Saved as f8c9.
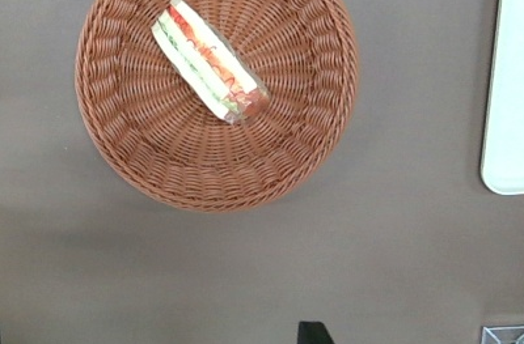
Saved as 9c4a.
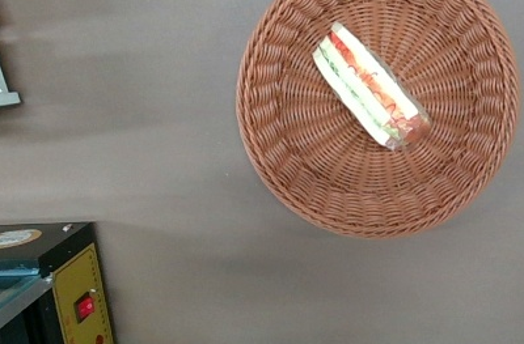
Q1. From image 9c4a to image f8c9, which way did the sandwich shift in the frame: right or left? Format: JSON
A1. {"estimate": "left"}

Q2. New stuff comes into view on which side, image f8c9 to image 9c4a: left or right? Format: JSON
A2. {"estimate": "left"}

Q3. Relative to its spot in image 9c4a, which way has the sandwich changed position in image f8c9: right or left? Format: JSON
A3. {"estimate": "left"}

